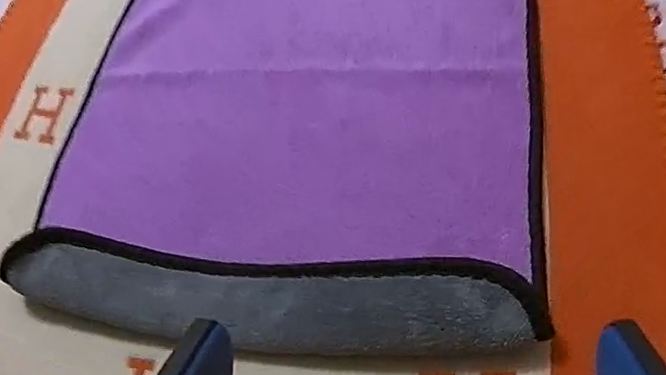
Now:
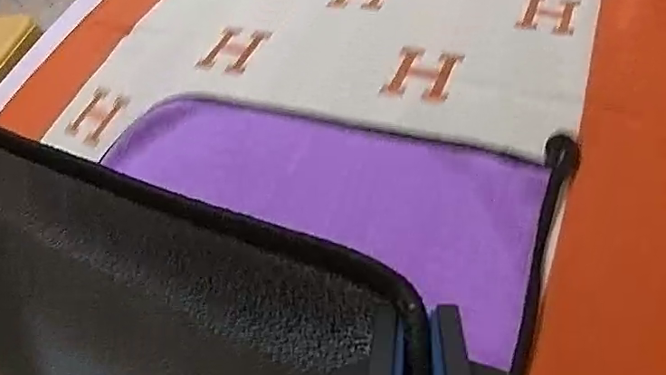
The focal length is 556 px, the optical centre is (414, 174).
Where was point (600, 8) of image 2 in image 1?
out of view
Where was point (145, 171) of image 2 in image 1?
out of view
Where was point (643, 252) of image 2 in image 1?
out of view
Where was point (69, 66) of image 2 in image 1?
out of view
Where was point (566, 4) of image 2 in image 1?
out of view
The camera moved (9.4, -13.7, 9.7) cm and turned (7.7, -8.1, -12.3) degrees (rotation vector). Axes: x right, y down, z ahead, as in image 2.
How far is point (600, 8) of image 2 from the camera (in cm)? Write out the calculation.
Same point in image 1: out of view, so can't triangulate
Depth ~ 40.5 cm
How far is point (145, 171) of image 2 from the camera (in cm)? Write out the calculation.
Same point in image 1: out of view, so can't triangulate
Depth ~ 32.6 cm
